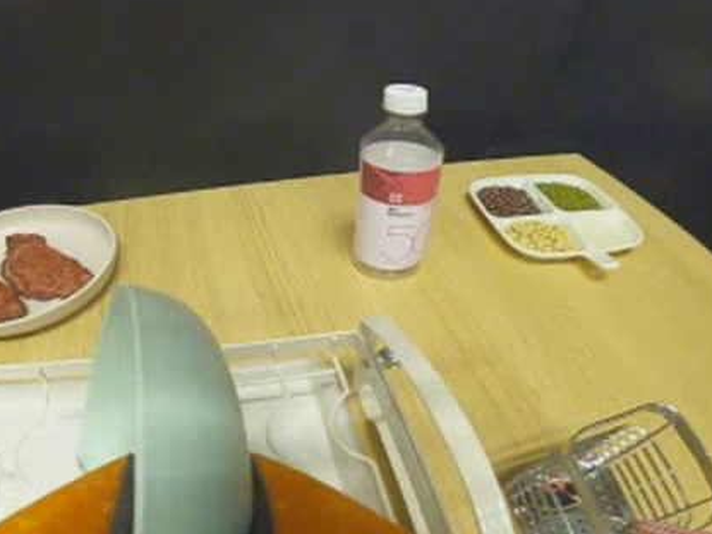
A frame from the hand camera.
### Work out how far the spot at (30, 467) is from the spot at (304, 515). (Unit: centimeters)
It's about 25.8 centimeters.

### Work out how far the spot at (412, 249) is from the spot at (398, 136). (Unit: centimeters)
It's about 10.6 centimeters.

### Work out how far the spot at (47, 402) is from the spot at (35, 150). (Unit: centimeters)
It's about 34.7 centimeters.

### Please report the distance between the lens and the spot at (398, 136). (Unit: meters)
About 0.393 meters from the camera.

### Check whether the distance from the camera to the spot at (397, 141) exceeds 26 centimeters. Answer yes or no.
Yes

